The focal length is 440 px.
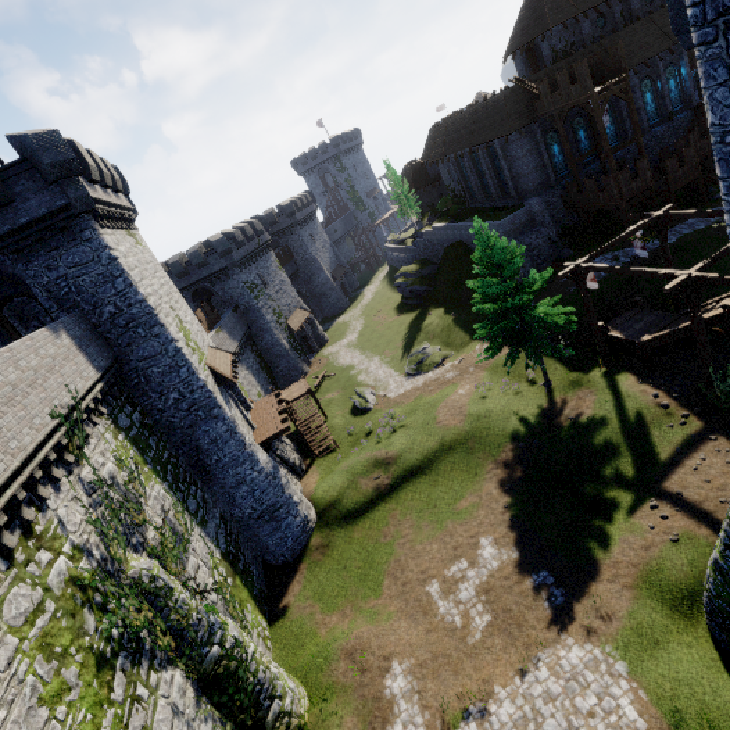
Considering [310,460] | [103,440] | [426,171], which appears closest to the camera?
[103,440]

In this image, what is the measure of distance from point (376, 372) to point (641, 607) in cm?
2914

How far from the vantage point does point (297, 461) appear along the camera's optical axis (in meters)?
32.5

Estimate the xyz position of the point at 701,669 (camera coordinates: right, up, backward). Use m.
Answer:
(9.56, -8.58, -12.83)

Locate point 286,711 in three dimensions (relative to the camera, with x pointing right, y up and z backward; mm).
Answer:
(-2648, -11828, -16240)

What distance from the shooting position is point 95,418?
16.9m

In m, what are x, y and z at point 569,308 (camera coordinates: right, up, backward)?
(11.13, 3.10, -23.49)

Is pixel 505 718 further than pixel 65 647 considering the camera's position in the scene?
Yes

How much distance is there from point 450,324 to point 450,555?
24.7 meters

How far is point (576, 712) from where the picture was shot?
43.8 feet

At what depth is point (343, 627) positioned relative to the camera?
20124 millimetres

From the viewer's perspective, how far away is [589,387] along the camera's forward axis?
24.4m

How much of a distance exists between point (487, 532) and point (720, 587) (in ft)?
32.0

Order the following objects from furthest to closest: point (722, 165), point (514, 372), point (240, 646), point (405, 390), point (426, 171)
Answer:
point (426, 171) → point (405, 390) → point (514, 372) → point (240, 646) → point (722, 165)

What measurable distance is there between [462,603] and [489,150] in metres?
36.8

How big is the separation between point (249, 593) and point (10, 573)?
13.3m

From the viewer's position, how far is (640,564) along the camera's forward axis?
16.0 m

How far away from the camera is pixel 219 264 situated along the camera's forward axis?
44.3m

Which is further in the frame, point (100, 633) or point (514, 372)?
point (514, 372)

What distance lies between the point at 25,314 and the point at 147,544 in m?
18.6

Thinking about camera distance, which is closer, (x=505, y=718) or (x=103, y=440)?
(x=505, y=718)

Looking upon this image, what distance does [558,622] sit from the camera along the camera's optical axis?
51.7 ft

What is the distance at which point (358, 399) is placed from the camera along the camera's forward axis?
37.1 m
